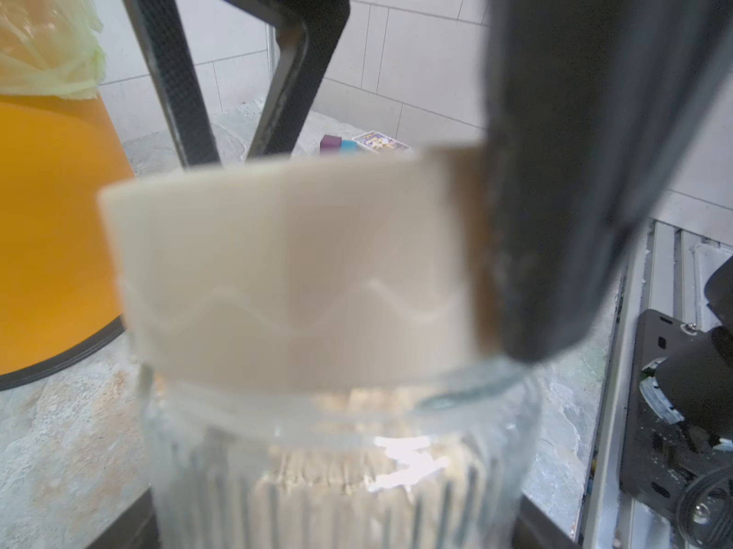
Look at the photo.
more distant of point column 560, row 422 / point column 43, row 300 = point column 560, row 422
point column 159, row 476 depth from viewpoint = 6.2 centimeters
point column 602, row 515 vs point column 42, row 123 depth delta = 5.6 centimeters
point column 124, row 447 distance to camera = 19.1 centimeters
true distance point column 560, row 422 to point column 602, row 515 = 5.8 centimeters
